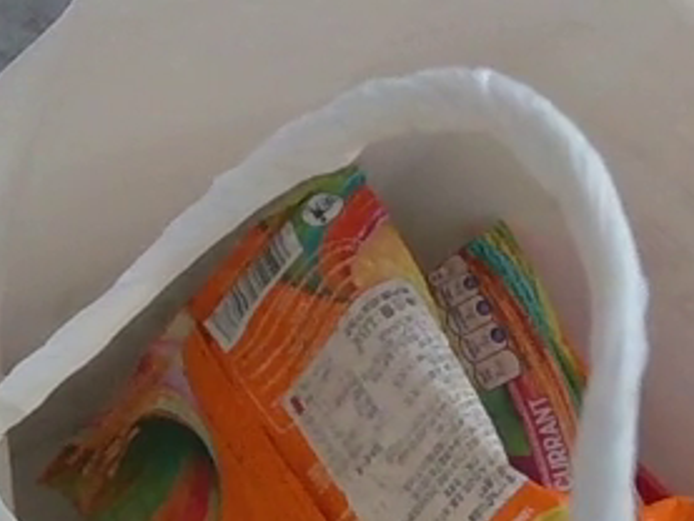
What's the distance from my viewpoint to point (685, 412)? Give it in inches.
Answer:
10.7 inches.
How far does point (139, 514) sit from point (582, 103)? Give it in inches.
Answer:
6.1 inches.
At what distance from the camera does point (670, 78) appear? Give it in inches.
Answer:
8.5 inches.
Work out how far point (544, 359) is from point (316, 371). Give it in inches.
Answer:
2.4 inches.
Can you tell if point (316, 371) is more than 4.2 inches away from the camera? True or false?
Answer:
True.
